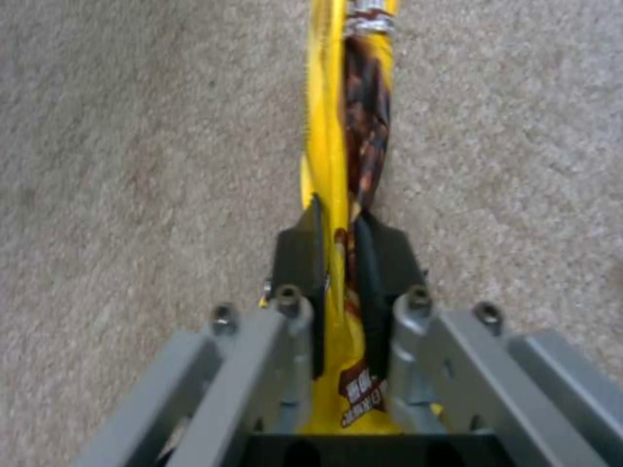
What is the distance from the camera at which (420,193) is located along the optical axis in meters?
0.13

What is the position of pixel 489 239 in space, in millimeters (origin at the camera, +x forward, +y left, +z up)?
(122, -68, 0)

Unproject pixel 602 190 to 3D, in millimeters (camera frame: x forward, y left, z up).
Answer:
(119, -110, 14)

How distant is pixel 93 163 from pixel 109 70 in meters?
0.04

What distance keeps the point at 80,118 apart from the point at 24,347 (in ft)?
0.28

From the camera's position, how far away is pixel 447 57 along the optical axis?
0.14 metres

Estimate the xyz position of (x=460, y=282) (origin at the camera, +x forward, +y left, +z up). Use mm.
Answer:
(121, -56, -13)

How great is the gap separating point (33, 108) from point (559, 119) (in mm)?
251

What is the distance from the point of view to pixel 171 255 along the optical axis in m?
0.14

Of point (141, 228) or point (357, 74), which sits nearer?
point (357, 74)

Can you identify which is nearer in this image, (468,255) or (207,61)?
(468,255)

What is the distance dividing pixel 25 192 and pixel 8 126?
3.5 cm

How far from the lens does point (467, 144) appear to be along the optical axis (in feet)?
0.43

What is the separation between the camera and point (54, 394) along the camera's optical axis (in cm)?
13.3

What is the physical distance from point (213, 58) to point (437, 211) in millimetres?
117

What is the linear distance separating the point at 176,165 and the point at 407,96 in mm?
107

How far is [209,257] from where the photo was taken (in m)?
0.13

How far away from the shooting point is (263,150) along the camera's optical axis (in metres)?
0.14

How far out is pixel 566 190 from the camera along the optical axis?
4.77 inches

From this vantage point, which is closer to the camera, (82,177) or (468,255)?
(468,255)

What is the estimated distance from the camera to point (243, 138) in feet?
0.47
